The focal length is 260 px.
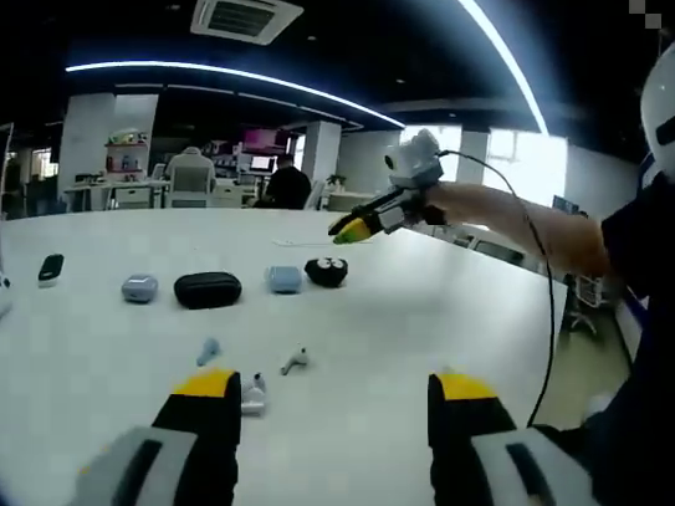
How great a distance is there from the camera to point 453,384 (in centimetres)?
9.1

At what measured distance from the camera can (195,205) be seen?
2419mm

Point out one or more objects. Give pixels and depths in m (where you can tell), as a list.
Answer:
- dark phone (51,269)
- light blue case (284,279): 0.368 m
- grey-blue case (139,289): 0.256 m
- black oval case (206,291): 0.291 m
- white earbud (295,362): 0.226 m
- white table (428,308): 0.385 m

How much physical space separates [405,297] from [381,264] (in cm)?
17.0

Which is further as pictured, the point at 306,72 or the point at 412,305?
the point at 306,72

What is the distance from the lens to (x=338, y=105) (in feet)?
16.463

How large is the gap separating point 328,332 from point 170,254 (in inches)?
14.19

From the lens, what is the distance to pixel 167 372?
6.85 inches

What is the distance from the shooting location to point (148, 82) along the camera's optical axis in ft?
10.045

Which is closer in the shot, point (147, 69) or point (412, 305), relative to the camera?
point (412, 305)

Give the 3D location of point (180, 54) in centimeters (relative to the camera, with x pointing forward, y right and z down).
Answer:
(233.3, -214.6, -273.9)

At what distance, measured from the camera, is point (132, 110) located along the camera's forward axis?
7.986 feet

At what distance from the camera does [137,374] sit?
0.157 meters

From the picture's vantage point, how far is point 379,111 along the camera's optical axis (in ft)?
15.872

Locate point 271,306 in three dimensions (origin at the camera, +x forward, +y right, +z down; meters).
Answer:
(0.329, -0.085, 0.070)

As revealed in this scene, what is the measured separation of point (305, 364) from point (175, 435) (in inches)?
7.31

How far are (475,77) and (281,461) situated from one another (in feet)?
13.597

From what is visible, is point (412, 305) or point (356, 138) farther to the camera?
point (356, 138)
